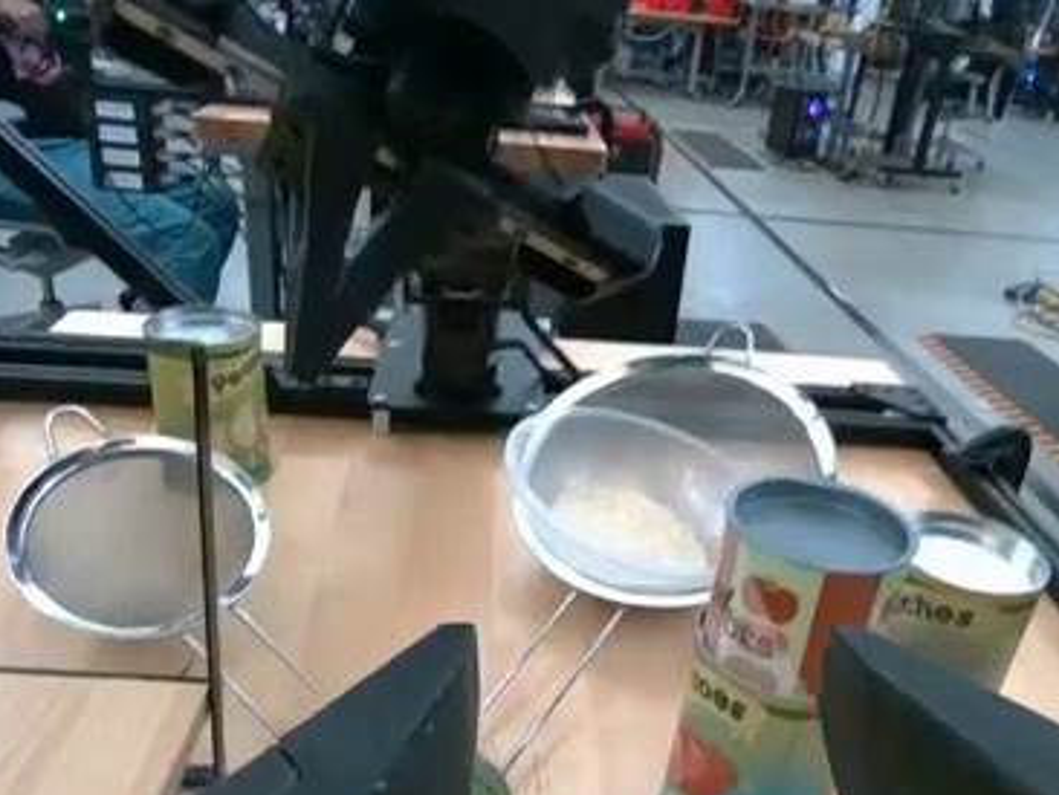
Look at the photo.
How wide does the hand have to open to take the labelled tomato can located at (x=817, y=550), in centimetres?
It measures about 5.6 cm.
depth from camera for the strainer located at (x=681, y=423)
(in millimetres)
593 mm from the camera.
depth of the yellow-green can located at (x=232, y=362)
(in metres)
Approximately 0.548 m.
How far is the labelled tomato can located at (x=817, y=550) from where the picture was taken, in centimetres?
Roughly 31.1 cm.
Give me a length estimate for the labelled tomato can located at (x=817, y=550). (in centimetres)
Maybe 8.1 cm.
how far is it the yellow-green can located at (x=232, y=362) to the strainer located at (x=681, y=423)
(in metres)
My estimate is 0.273 m.
